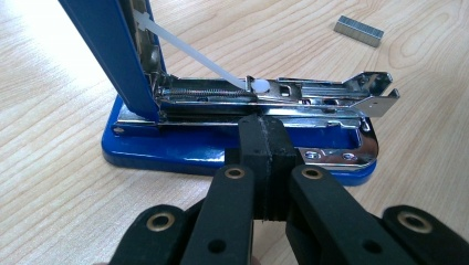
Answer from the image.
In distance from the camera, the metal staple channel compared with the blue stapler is farther.
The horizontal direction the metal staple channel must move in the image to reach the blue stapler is left.
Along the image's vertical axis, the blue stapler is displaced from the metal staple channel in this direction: down.
